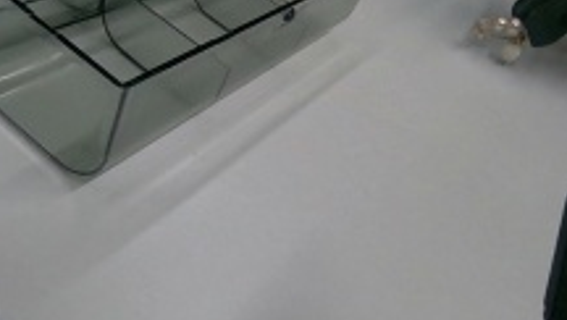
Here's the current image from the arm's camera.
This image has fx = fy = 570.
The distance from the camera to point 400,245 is 218 mm.
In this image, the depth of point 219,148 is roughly 213 mm.
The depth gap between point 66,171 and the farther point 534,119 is 163 mm.
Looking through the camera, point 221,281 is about 173 mm away.
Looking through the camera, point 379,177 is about 242 mm away.
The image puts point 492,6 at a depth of 440 mm.
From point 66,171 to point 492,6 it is 363 mm.
